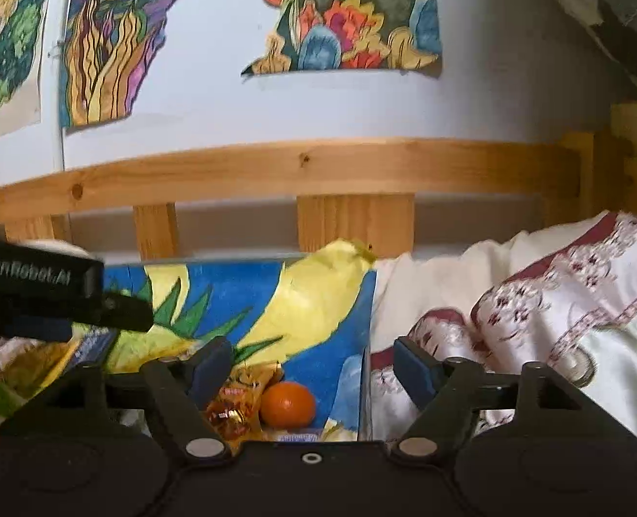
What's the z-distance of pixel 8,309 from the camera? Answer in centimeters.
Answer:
Roughly 9.7 cm.
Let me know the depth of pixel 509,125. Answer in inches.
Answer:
Roughly 15.1 in.
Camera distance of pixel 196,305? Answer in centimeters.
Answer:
Roughly 32.6 cm.
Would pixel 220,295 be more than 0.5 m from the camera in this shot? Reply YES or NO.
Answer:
NO.
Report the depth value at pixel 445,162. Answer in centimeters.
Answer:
Roughly 33.9 cm.
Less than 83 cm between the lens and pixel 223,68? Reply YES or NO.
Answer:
YES.
